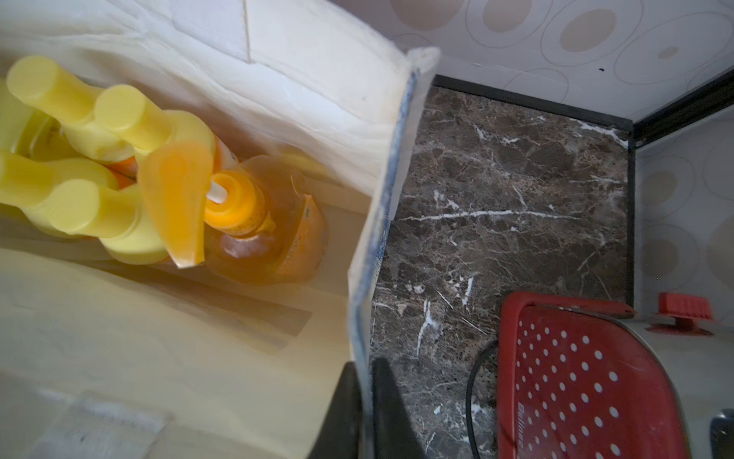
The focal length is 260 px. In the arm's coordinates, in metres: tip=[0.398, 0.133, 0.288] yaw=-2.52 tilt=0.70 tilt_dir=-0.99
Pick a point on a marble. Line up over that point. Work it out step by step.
Marble: pixel (510, 218)
Where the gripper would land: (361, 315)
Error right in the picture ≈ 0.228 m
Error up in the picture ≈ 0.132 m
Picture right, in the arm's axes = (cos(yaw), sin(yaw)) = (cos(-2.52), sin(-2.52)) = (-0.813, -0.582)
Picture up, in the arm's axes = (-sin(yaw), cos(yaw)) = (0.582, -0.813)
Move = error right * picture right + error up * picture up = 0.228 * (-0.813, -0.582) + 0.132 * (0.582, -0.813) = (-0.109, -0.240) m
Goal = tip + move = (0.398, 0.133) + (-0.109, -0.240) = (0.289, -0.107) m
Length of the move = sqrt((-0.109)^2 + (-0.240)^2) = 0.264 m
Lined up before moving (within 0.02 m)? 0.264 >= 0.02, so no
